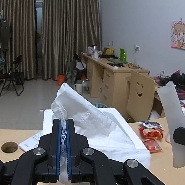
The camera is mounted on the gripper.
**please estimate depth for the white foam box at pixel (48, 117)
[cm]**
about 27.4 cm

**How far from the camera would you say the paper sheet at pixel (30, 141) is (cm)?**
about 37.3 cm

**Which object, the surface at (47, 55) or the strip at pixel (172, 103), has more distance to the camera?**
the surface at (47, 55)

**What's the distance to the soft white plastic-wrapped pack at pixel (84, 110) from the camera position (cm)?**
about 12.1 cm

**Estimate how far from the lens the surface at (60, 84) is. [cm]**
about 297.1 cm

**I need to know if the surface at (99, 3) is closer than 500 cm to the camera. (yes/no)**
yes

